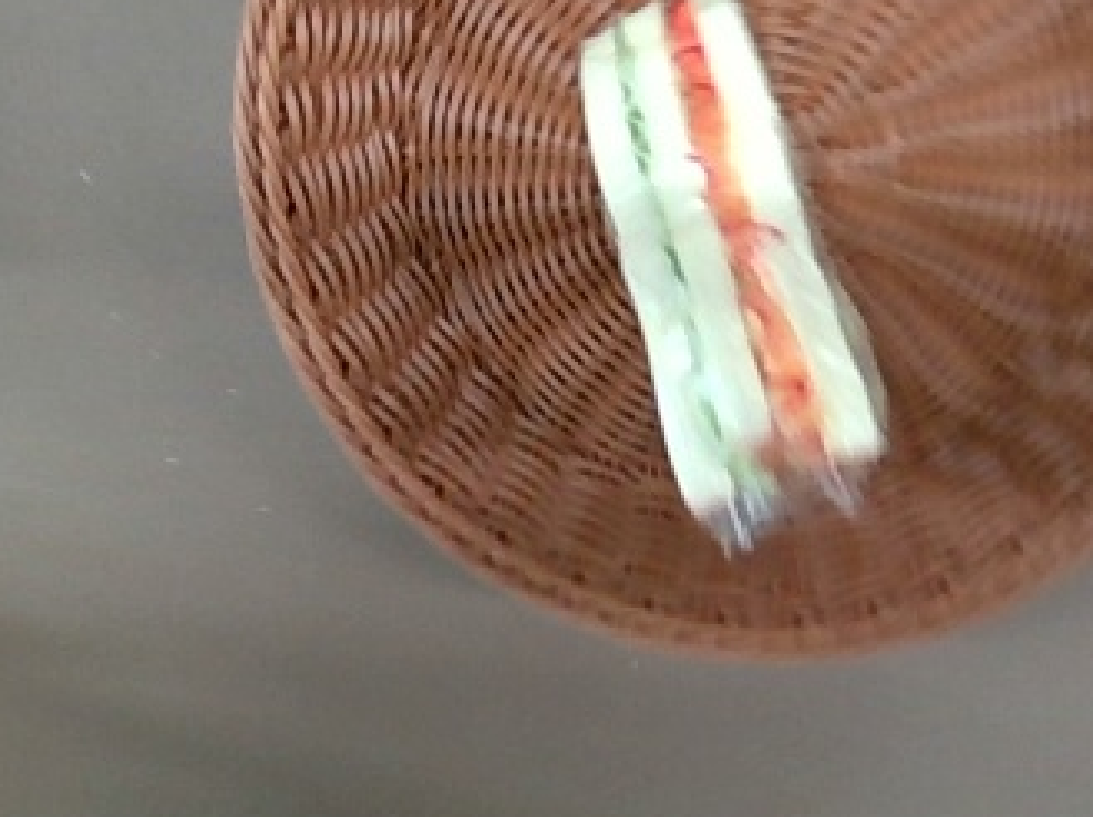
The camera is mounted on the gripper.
I'm curious how wide the sandwich located at (725,267) is. 1.9 inches
From where this photo was taken, how far away is the basket located at (1061,44)? 14.8 inches
